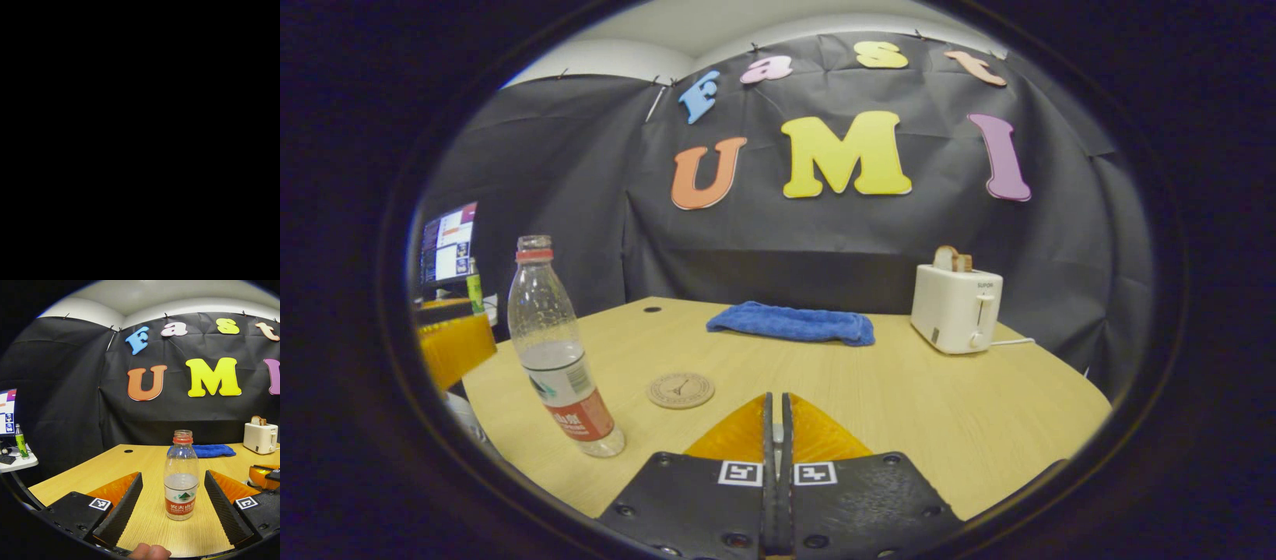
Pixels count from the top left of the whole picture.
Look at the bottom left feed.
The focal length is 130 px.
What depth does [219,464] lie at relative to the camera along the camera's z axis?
37.2 cm

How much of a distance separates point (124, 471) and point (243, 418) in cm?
69.0

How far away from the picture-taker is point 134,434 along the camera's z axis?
824mm

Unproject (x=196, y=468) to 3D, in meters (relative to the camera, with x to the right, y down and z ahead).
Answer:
(0.075, 0.079, 0.150)

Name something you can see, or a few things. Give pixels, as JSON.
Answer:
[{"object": "water bottle", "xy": [181, 476]}]

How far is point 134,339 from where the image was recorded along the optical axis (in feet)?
2.73

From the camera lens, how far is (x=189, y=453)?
0.509ft

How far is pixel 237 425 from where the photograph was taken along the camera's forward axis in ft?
1.78

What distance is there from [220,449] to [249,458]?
0.15m

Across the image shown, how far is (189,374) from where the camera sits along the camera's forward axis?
646 mm

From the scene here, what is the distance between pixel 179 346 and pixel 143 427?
0.66 metres

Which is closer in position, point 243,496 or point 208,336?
point 243,496

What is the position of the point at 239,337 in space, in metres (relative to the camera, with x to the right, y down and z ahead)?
(0.634, -0.717, 0.483)

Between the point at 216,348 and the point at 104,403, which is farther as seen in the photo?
the point at 104,403

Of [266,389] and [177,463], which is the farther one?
[266,389]

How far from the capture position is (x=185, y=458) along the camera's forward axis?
15.3 cm

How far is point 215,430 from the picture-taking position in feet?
1.95

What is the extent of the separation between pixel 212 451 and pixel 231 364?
1.969 ft
